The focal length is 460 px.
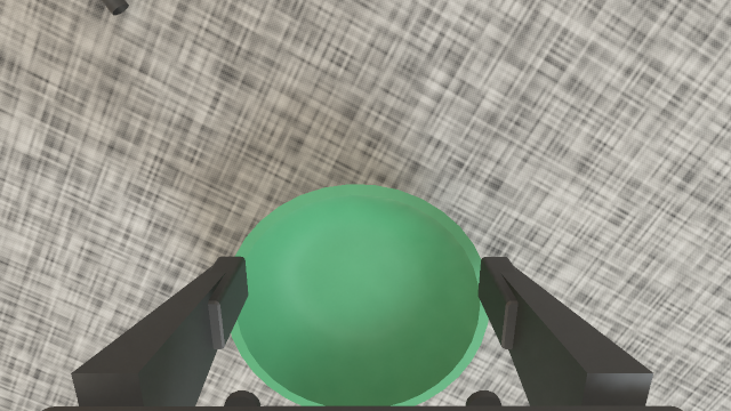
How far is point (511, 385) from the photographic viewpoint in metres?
0.172

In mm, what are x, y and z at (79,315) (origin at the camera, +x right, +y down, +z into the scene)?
(-101, 39, 163)

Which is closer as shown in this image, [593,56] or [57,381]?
[593,56]

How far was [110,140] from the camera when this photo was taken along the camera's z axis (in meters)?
0.143

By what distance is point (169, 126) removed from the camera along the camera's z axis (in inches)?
5.57

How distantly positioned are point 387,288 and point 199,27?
3.88 inches

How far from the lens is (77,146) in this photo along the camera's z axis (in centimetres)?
14.4

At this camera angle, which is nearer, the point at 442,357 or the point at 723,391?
the point at 442,357

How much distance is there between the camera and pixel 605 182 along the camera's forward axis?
0.147 metres

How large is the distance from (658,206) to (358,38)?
110mm

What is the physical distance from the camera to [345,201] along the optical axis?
13.5 centimetres

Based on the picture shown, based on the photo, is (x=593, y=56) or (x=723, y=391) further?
(x=723, y=391)

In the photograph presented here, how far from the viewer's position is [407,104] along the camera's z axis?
5.49 inches

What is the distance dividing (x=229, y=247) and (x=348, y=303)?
4.4 centimetres

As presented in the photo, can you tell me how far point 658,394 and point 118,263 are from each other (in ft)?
0.660

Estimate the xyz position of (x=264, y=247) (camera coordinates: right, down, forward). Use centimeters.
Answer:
(-3.0, 1.2, 13.7)

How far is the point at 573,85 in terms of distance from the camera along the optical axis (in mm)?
138
